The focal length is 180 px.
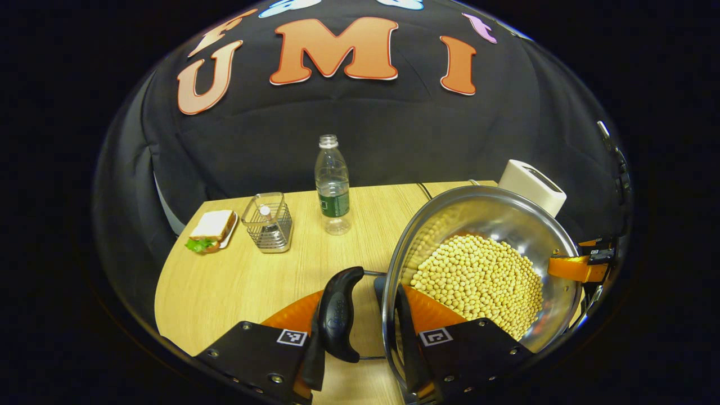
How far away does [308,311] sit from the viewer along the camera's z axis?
8.5cm

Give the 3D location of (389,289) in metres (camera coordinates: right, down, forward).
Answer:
(0.019, 0.062, 0.103)

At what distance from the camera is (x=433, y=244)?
7.32 inches

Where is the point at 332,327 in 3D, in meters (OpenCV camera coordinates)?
(-0.014, 0.073, 0.073)

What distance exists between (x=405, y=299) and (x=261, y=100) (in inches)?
21.59

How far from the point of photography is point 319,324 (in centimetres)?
7.4

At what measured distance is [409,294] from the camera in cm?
10.9

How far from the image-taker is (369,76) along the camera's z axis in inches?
13.69

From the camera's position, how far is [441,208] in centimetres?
17.0

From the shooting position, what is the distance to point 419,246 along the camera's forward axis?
0.175 meters

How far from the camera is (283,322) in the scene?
69 mm

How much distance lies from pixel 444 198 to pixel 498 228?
119 millimetres

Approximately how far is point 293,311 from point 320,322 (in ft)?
0.060

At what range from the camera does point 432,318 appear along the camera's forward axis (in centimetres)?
7.6

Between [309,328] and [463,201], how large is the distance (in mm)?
193

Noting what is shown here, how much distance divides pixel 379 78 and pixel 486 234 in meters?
0.458

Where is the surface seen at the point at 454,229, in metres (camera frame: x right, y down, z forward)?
(0.116, 0.034, 0.196)
